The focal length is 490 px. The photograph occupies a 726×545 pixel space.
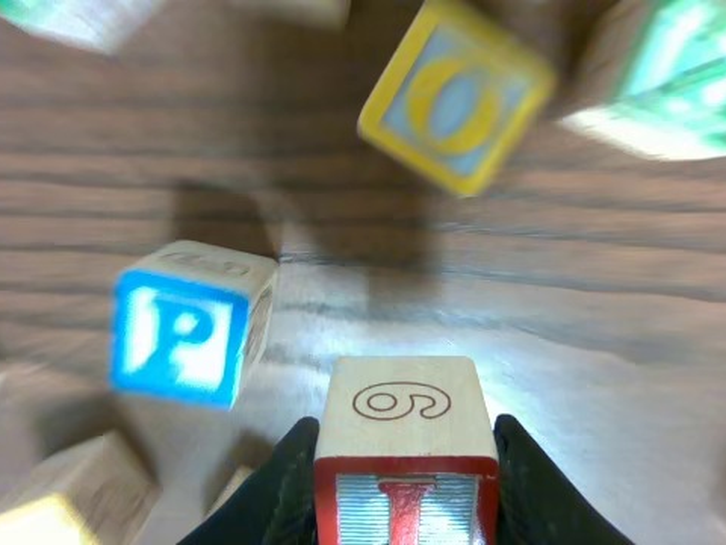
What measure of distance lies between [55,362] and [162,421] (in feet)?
0.12

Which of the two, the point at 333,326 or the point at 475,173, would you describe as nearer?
the point at 475,173

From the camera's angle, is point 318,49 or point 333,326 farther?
point 333,326

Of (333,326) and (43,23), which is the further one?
(333,326)

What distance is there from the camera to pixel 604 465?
157 millimetres

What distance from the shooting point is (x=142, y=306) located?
0.12 m

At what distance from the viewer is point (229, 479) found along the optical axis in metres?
0.17

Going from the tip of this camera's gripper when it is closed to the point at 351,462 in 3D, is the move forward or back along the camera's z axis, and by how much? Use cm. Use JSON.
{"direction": "back", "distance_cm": 1.8}

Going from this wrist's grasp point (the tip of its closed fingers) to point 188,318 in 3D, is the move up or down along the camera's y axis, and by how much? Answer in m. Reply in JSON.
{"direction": "up", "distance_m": 0.023}

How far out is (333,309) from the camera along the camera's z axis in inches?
5.78

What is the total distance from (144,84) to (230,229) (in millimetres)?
43

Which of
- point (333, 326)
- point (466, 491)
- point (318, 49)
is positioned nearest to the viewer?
point (466, 491)

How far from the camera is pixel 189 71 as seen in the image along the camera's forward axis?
0.428ft

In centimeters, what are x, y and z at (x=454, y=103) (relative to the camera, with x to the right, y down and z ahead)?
(1.9, -3.5, 10.0)

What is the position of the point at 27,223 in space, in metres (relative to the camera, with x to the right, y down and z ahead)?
(-0.095, -0.014, 0.145)

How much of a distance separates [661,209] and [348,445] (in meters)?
0.11

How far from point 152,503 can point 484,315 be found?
0.411ft

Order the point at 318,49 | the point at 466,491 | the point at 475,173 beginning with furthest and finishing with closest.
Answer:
the point at 318,49
the point at 475,173
the point at 466,491

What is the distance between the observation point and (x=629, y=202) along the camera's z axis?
13.2cm

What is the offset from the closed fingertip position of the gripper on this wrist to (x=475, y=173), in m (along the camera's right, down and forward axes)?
(0.019, -0.055, 0.009)

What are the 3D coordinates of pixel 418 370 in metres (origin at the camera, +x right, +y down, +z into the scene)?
(0.012, 0.020, 0.101)

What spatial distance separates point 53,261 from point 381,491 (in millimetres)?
122

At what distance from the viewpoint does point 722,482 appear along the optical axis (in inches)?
6.14

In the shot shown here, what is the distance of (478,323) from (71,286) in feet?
0.40

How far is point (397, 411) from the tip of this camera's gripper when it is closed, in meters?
0.01

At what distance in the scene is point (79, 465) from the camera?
0.15 meters

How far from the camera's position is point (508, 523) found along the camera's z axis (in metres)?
0.06
